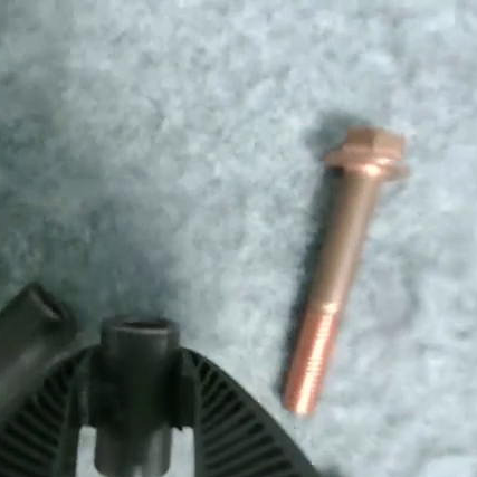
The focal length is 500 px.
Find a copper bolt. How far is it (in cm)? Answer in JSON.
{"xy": [346, 269], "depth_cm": 12.5}
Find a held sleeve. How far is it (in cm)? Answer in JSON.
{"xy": [131, 429], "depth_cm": 11.1}
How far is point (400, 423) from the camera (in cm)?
13.2
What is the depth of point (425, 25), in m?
0.130
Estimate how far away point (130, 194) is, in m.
0.133
